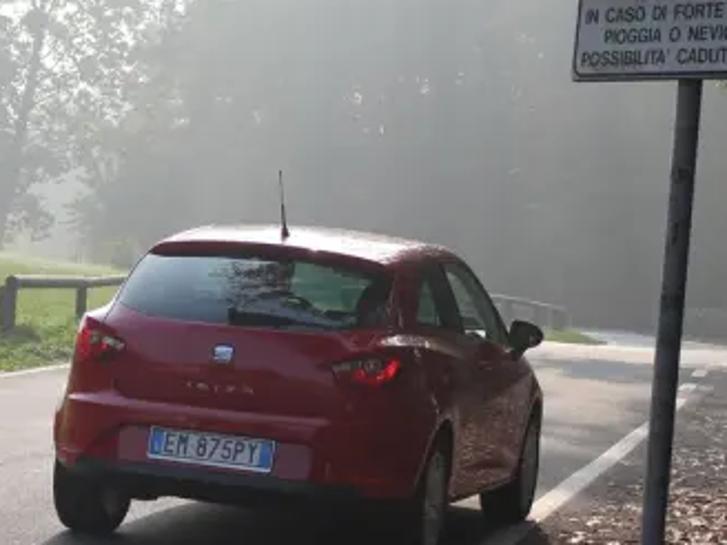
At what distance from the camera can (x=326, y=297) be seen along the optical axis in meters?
10.3

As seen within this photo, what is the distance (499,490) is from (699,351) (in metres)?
35.1

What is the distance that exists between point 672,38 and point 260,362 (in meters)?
4.55

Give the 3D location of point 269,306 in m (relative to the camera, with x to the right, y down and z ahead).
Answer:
(-0.46, 0.17, 10.30)

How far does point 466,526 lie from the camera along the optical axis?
12.4 metres

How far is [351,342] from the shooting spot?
1012 centimetres

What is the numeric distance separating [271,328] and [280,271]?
40cm

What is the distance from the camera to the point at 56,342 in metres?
25.5

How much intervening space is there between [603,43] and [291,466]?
439cm

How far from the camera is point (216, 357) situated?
10.1 meters

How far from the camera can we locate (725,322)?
72680mm

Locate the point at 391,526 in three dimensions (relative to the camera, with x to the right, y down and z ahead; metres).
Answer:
(0.13, 1.22, 10.28)

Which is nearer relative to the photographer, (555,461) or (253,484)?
(253,484)

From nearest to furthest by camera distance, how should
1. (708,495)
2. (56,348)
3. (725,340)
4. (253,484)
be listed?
(253,484)
(708,495)
(56,348)
(725,340)

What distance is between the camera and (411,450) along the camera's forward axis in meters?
10.1

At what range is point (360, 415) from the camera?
9.99m

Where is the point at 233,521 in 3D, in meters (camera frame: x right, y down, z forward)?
(-0.73, 1.40, 11.95)

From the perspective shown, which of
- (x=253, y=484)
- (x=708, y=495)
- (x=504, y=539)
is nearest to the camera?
(x=253, y=484)

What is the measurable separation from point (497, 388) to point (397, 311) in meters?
1.64

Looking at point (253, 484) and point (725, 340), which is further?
point (725, 340)

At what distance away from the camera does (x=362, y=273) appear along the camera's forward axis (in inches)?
411

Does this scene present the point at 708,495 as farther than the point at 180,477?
Yes

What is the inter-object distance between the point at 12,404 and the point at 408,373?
837 cm
